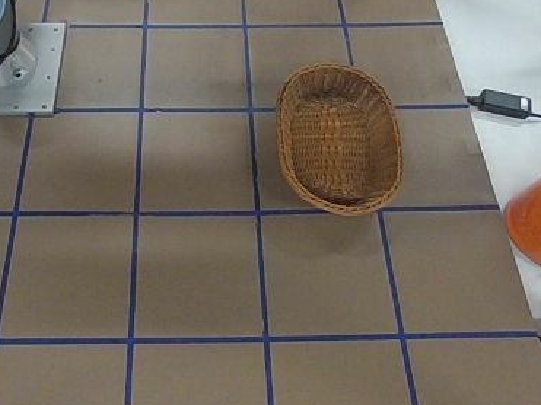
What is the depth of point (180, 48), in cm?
126.8
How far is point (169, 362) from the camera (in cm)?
92.9
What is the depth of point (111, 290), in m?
0.992
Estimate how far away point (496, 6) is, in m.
1.430
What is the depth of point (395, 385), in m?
0.907
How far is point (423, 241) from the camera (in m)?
1.030
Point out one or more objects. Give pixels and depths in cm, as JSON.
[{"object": "black power adapter", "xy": [503, 104], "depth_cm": 125.4}, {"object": "woven wicker basket", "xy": [340, 134], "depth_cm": 112.9}]
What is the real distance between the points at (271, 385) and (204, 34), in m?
0.775
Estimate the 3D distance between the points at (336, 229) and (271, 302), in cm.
19.3
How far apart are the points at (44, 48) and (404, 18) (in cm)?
86.5
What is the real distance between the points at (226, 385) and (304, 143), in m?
0.489
